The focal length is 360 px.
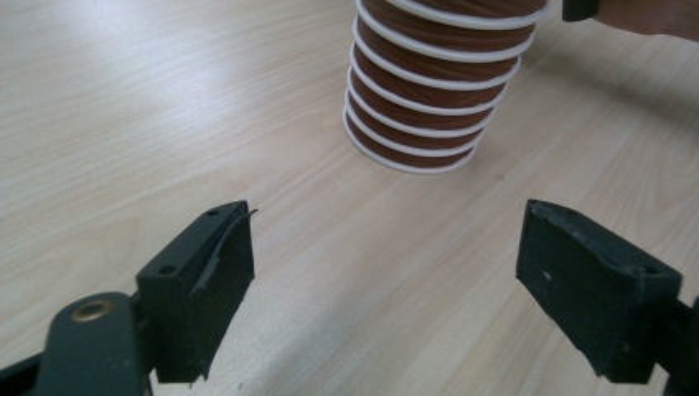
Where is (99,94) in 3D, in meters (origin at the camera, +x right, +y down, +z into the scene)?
(-0.156, -0.064, 0.222)

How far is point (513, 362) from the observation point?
0.146 meters

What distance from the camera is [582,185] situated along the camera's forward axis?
0.708 feet

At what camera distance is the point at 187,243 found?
7.4cm

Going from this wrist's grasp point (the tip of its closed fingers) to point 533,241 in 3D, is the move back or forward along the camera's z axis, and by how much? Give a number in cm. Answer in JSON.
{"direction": "back", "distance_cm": 2.2}

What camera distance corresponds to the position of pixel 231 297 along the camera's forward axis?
0.276ft

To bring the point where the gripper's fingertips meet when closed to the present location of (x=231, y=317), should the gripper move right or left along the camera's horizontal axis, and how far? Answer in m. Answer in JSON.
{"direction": "left", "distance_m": 0.038}

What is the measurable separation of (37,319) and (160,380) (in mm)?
109

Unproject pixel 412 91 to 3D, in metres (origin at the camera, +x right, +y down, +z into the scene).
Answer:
(0.031, -0.050, 0.169)

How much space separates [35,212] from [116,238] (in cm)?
4.3

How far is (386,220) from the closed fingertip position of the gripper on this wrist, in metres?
0.073

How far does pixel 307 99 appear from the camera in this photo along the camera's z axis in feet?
0.789

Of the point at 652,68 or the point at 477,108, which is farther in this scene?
the point at 652,68

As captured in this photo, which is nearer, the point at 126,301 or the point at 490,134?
the point at 126,301

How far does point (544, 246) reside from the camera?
86 millimetres

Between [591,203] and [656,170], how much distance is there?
0.069 metres

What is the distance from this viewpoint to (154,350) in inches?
2.62

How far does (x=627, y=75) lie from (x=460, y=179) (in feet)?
0.733

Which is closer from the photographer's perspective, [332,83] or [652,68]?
[332,83]

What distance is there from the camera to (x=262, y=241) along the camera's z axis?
169 mm

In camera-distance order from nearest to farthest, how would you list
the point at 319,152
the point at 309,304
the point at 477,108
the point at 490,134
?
the point at 309,304
the point at 477,108
the point at 319,152
the point at 490,134

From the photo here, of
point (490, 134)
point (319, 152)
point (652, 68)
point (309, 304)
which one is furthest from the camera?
point (652, 68)

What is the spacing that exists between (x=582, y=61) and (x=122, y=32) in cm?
38.3

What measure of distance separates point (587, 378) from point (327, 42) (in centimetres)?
27.4

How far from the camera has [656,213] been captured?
0.207 m

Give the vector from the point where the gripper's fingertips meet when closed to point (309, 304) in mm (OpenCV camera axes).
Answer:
(-27, 39, 40)

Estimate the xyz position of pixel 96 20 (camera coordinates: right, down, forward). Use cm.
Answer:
(-19.5, -13.7, 27.5)
